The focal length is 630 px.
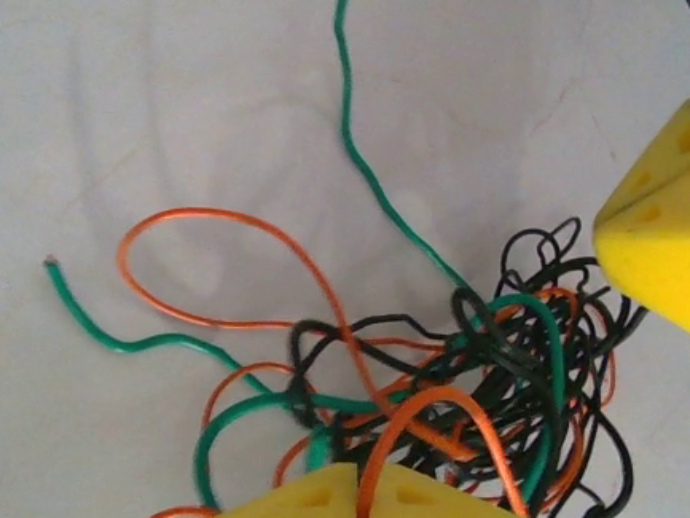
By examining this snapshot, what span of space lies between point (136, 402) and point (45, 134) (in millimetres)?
74

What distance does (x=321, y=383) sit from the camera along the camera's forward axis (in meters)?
0.187

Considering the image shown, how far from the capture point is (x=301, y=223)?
0.192 m

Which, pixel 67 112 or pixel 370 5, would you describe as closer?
pixel 67 112

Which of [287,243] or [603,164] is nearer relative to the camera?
[287,243]

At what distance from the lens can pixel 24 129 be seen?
0.529ft

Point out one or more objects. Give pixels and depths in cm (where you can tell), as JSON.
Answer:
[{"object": "cables", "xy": [539, 362]}, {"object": "table", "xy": [83, 74], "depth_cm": 17.0}]

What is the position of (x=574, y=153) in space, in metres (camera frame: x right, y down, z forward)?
(0.092, -0.042, 0.251)

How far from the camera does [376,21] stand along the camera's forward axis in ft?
0.710

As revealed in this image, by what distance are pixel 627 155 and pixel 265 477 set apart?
199 mm

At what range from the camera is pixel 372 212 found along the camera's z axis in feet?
0.670

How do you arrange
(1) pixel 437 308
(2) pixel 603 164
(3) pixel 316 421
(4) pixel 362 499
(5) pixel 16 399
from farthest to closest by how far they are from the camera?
(2) pixel 603 164, (1) pixel 437 308, (3) pixel 316 421, (5) pixel 16 399, (4) pixel 362 499

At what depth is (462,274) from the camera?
21.7cm

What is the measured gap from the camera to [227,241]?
0.593 feet

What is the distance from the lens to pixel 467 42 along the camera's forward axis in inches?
9.21

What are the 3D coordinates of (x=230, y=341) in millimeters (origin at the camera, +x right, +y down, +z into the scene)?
(-32, 23, 177)

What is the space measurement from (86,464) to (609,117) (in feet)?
0.771

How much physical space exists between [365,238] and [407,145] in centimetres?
3.7
